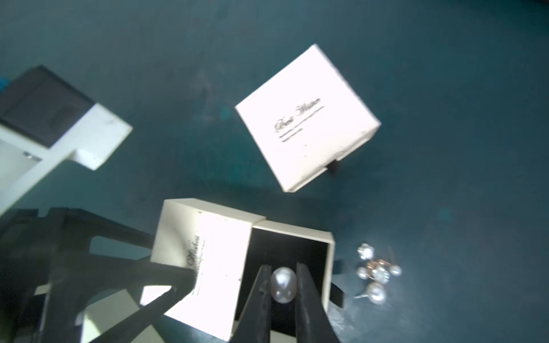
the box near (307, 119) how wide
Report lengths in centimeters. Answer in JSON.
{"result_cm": 7.9}
